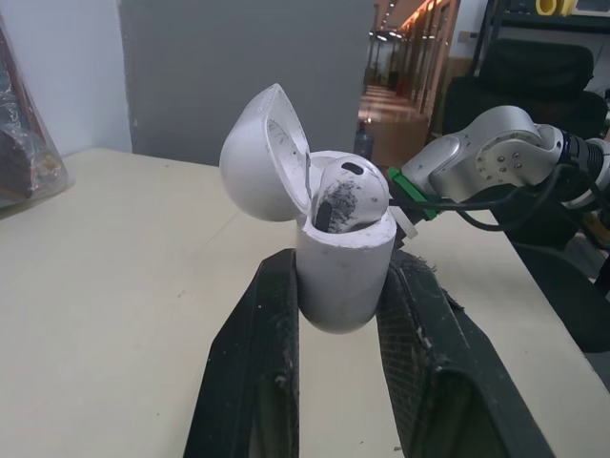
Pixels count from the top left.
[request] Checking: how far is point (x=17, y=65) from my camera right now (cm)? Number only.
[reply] 50.5
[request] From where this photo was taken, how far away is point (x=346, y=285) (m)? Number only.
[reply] 0.075
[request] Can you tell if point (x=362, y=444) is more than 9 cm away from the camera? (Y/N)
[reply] Y.
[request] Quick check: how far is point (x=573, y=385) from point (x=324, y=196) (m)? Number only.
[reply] 0.306
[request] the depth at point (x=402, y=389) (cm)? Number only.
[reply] 6.9
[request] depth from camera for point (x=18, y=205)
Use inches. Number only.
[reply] 19.4
